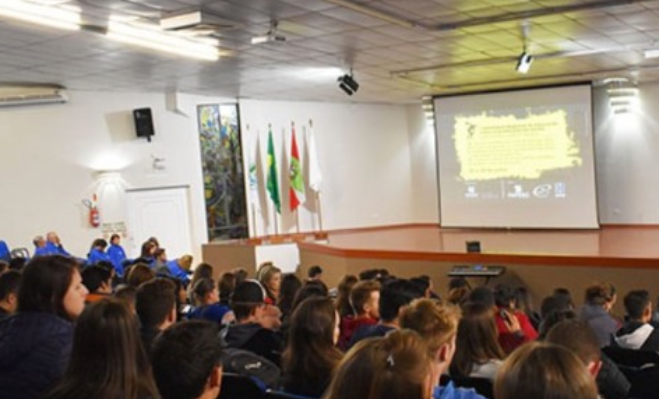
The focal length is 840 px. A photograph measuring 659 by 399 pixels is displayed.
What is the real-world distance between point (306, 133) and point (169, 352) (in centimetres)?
1529

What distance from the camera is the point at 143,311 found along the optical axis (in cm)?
455

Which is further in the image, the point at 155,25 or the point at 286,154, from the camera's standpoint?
the point at 286,154

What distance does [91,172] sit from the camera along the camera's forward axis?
46.9 ft

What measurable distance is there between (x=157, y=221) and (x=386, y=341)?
13348mm

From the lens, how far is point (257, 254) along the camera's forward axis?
47.4ft

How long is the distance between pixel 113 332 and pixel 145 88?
12.3 metres

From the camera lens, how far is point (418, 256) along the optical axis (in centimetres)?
1274

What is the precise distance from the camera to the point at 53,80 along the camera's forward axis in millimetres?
13127

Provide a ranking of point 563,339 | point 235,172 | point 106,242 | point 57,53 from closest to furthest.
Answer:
point 563,339 → point 57,53 → point 106,242 → point 235,172

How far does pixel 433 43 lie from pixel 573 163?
607 cm

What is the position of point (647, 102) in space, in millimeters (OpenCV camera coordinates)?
(6365, -1957, 16332)

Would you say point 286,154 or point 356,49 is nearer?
point 356,49

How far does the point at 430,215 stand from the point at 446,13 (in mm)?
10747

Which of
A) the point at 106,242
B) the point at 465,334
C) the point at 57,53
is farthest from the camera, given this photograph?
the point at 106,242

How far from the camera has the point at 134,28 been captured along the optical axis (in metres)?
9.62

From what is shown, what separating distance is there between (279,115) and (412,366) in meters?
15.4

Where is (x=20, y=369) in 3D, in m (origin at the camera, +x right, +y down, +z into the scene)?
(-1.24, 0.69, 3.53)

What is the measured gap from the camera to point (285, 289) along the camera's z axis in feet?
22.7

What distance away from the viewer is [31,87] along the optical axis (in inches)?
529

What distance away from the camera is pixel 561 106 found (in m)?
16.1

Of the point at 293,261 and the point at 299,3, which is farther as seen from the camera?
the point at 293,261

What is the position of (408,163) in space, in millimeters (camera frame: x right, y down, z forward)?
(1881, -847, 19907)
